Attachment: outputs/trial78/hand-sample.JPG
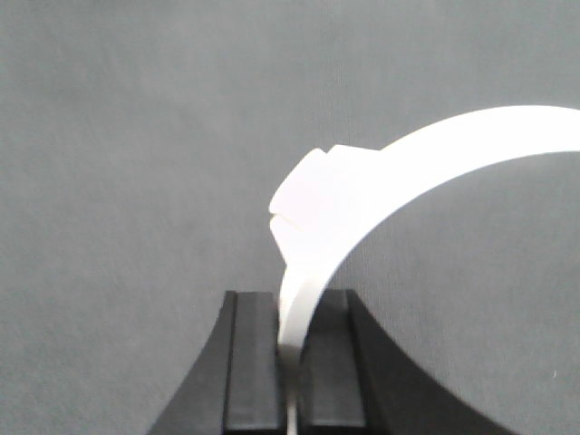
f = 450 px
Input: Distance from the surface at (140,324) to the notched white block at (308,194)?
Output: Approximately 0.29m
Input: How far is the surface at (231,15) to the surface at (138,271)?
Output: Approximately 0.35m
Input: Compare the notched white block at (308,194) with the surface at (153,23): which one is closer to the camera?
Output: The notched white block at (308,194)
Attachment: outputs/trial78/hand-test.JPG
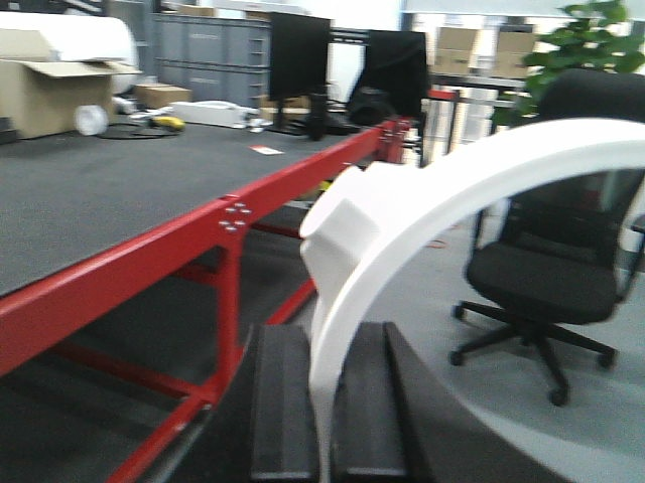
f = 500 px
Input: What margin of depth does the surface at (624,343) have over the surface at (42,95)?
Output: Approximately 1.09m
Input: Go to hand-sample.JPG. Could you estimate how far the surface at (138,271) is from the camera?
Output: Approximately 0.38m
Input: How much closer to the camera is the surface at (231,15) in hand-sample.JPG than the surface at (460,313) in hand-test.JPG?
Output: 2.01m
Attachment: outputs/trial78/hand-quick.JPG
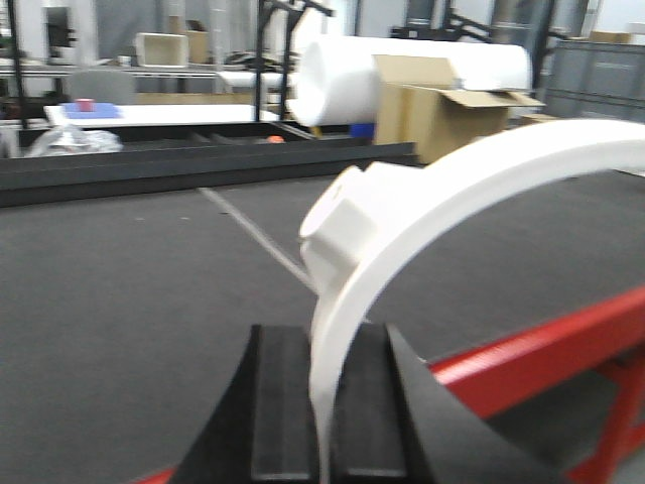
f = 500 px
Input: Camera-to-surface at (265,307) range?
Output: Approximately 0.81m
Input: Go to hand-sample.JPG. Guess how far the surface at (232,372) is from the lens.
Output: Approximately 0.09m
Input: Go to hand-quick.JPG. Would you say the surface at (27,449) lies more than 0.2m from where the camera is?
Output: Yes
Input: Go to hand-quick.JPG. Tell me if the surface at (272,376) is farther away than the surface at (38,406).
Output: No
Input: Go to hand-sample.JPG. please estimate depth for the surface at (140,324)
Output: Approximately 0.35m
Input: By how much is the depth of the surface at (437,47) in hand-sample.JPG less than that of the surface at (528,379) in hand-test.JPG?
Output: 1.67m
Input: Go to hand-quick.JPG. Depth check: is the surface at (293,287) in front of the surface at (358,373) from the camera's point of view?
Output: No
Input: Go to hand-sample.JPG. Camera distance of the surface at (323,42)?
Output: Approximately 0.52m
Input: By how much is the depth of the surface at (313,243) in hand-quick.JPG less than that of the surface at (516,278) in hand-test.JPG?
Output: 1.93m
